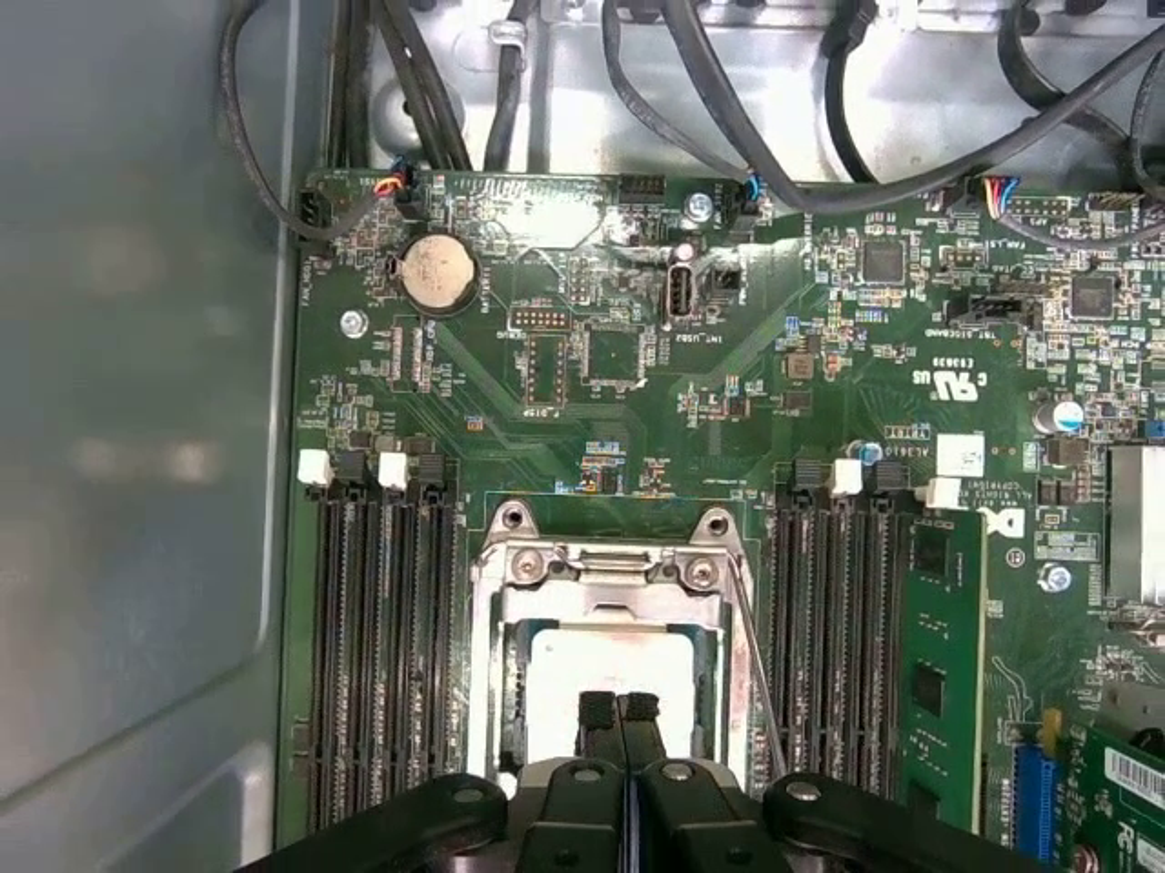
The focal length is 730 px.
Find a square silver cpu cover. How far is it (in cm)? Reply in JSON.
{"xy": [547, 590], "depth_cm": 19.0}
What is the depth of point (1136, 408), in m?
0.20
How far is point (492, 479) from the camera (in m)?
0.20
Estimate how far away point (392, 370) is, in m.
0.20
